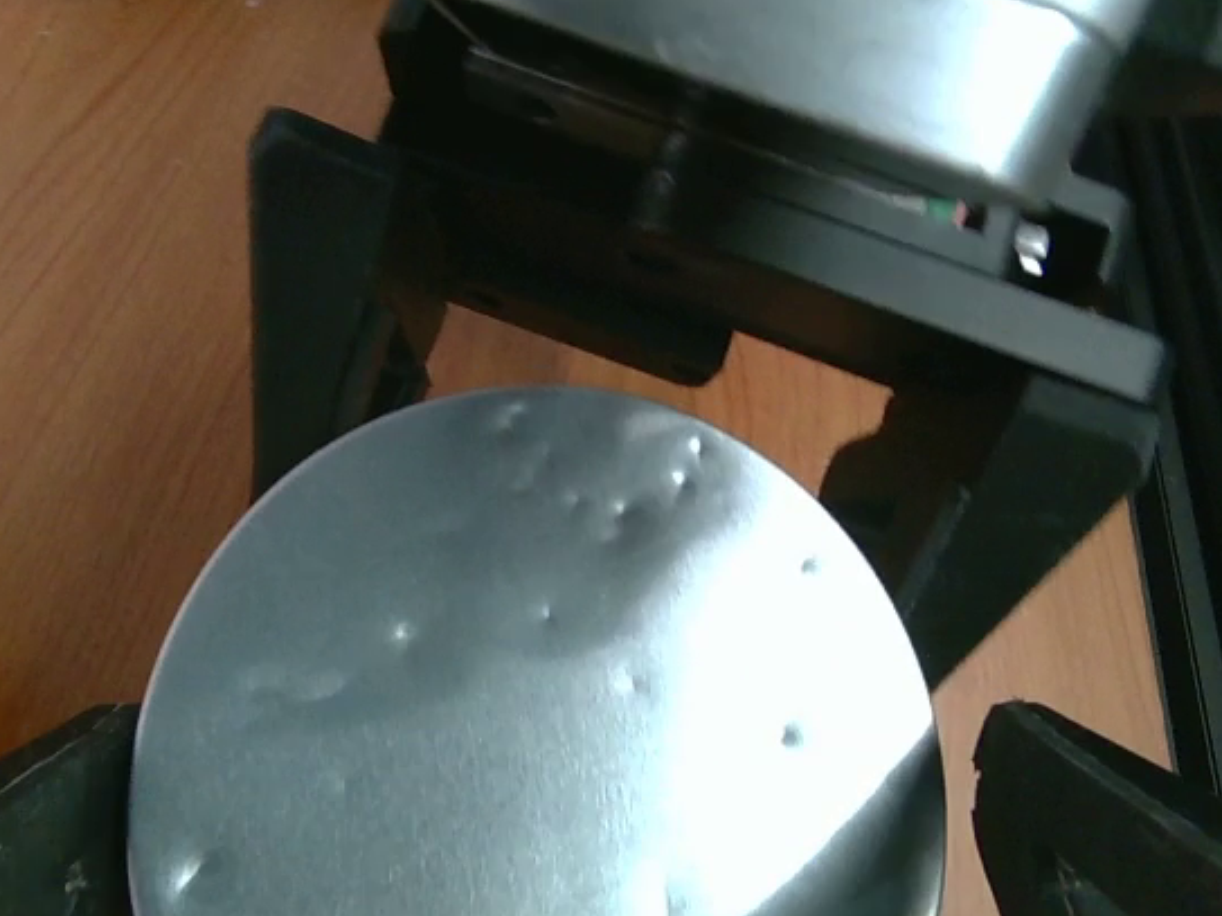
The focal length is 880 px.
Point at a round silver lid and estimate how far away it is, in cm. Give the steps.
Position in the image: (536, 689)
Opposite edges: (151, 685), (923, 685)
Size in the image = 923 - 151 = 772 px
Actual size ≈ 8.1 cm
Depth = focal length * actual size / size in the image = 880 * 8.1 / 772 = 9.2 cm
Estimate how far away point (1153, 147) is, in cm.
30.9
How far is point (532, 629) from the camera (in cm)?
9.4
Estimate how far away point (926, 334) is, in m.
0.11
